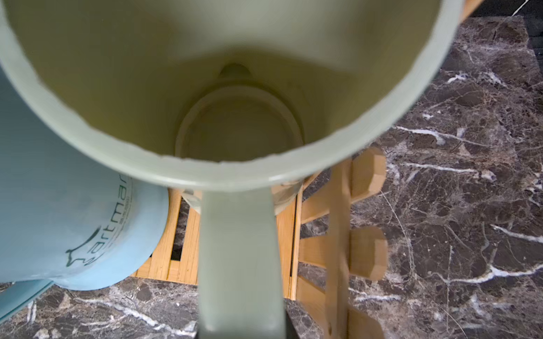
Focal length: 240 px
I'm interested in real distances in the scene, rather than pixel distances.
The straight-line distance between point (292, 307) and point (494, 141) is 31.4 centimeters.
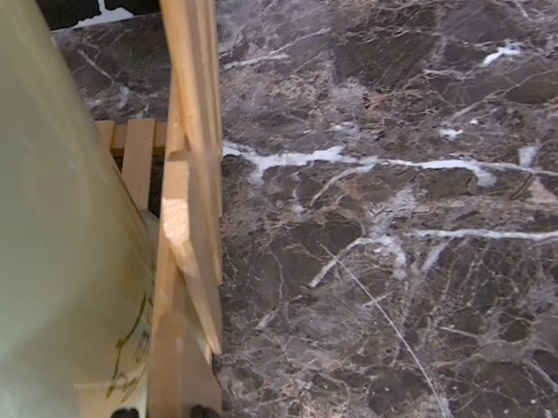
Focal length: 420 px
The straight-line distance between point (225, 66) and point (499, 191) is 19.0 centimeters.
